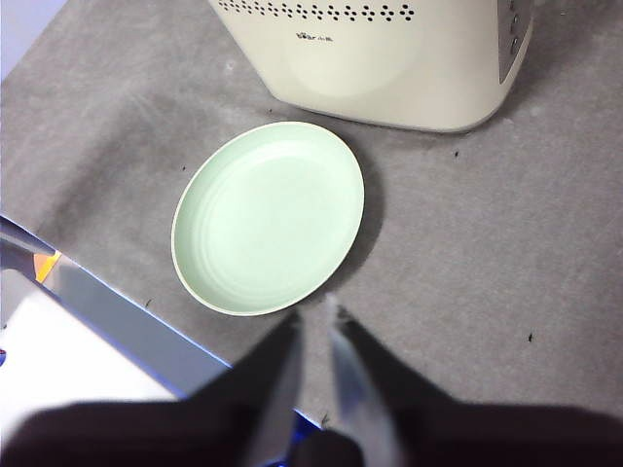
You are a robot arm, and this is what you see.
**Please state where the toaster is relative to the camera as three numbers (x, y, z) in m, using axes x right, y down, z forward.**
(0.081, -0.120, 0.317)

